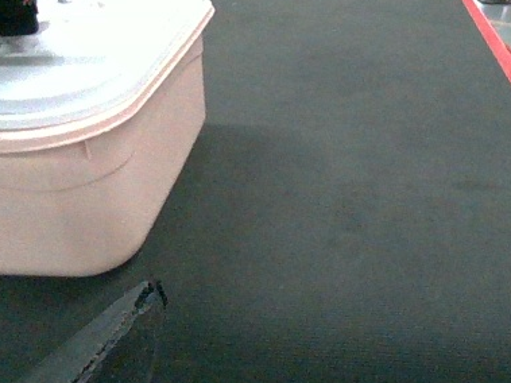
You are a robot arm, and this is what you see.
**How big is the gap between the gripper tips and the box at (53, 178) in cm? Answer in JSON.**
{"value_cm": 30.9}

